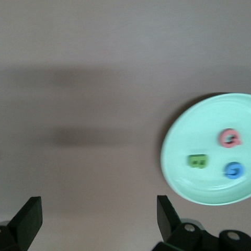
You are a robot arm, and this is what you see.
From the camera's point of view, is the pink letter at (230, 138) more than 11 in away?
Yes.
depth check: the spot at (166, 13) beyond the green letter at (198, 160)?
No.
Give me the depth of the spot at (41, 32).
Approx. 11.1 in.
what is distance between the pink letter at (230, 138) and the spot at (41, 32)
Approx. 13.3 in.
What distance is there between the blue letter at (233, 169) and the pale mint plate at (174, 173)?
Approx. 4.0 in.
